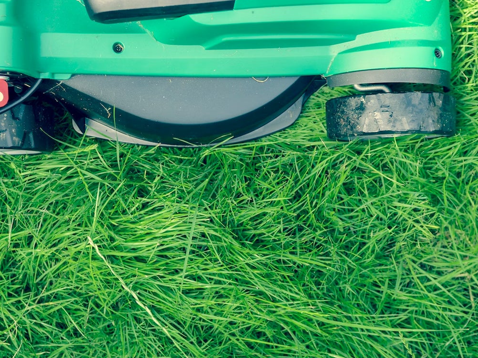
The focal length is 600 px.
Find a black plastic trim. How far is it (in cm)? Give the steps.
Pixel: (183, 106)
Opposite edges: (52, 95), (322, 83)
Span in the image = √((322 - 52)² + (95 - 83)²) = 270 px
True span ≈ 28.8 cm
Distance = focal length · true span / span in the image = 600 · 28.8 / 270 = 64.0 cm
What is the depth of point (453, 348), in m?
0.688
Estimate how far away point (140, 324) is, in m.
0.694
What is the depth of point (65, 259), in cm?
69.8
